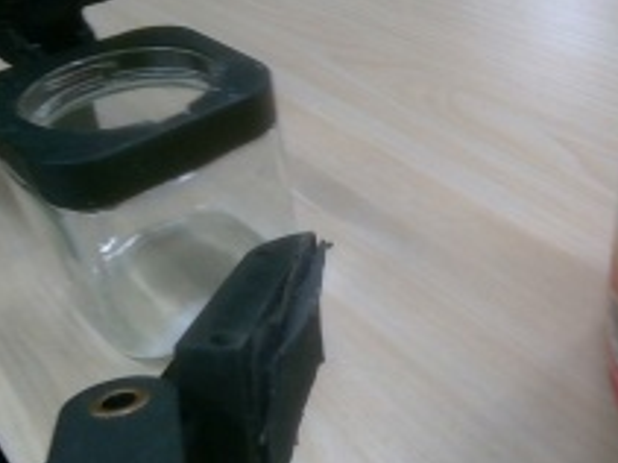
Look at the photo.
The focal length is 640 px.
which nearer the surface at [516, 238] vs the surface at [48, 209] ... The surface at [48, 209]
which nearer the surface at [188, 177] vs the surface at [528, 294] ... The surface at [188, 177]
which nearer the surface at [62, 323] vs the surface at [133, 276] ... The surface at [133, 276]
